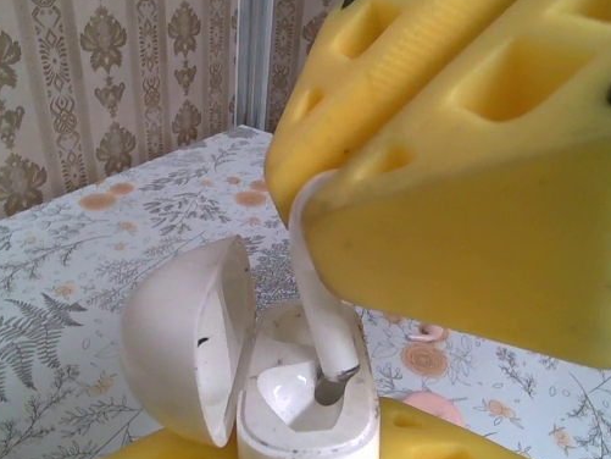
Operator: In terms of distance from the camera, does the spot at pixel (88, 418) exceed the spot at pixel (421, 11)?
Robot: Yes.
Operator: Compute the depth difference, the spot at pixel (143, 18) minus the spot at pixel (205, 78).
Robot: Roughly -14.2 cm.
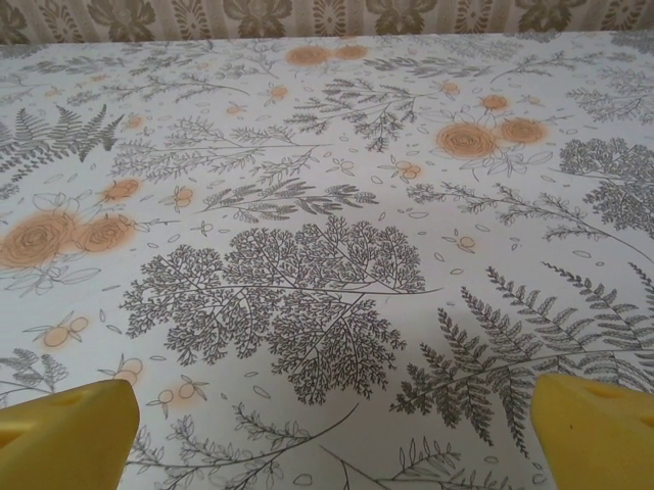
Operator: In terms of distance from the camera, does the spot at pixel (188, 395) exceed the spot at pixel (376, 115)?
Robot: No.
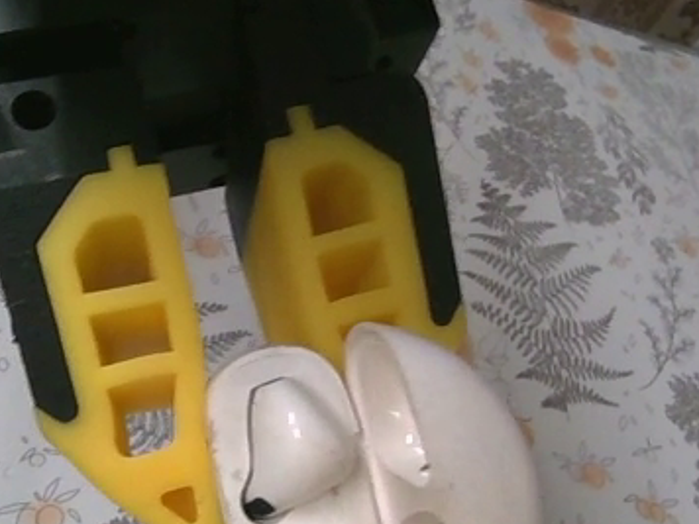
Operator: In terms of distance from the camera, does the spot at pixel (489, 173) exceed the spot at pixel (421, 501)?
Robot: Yes.
